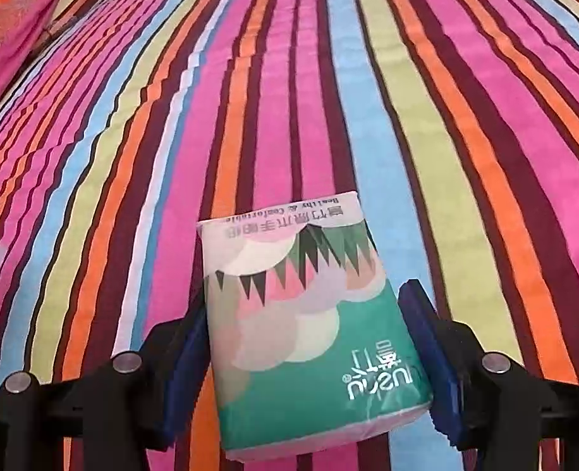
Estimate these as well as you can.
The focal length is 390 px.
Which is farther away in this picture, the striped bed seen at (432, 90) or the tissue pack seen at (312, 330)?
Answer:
The striped bed.
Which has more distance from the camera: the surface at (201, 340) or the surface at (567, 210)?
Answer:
The surface at (567, 210).
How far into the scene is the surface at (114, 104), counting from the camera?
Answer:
14.7 in.
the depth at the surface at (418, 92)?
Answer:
10.7 in.
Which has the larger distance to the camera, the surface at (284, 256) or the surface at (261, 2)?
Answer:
The surface at (261, 2).
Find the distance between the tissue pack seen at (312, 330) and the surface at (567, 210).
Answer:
7.3 in.
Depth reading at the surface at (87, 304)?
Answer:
9.2 in.
